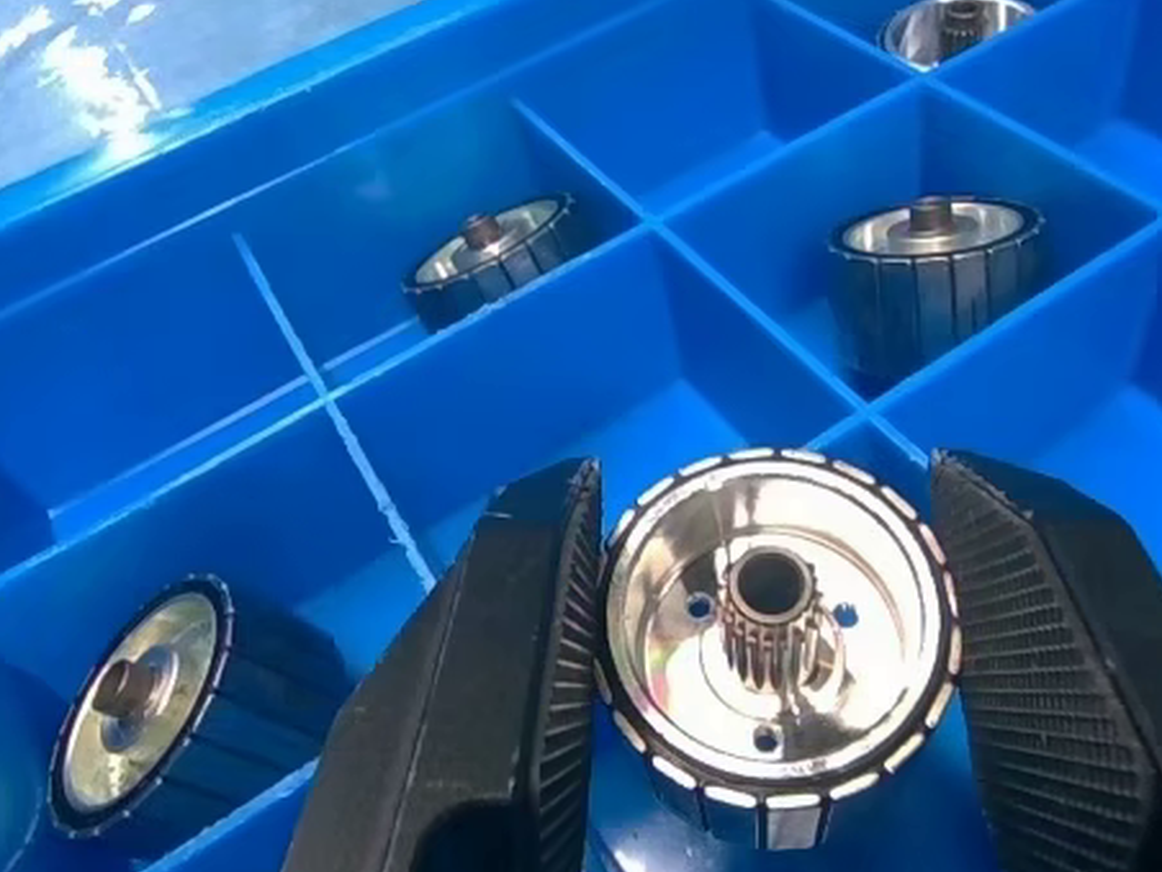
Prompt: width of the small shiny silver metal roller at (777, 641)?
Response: approximately 3.5 centimeters

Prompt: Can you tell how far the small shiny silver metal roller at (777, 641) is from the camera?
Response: approximately 9.2 centimeters

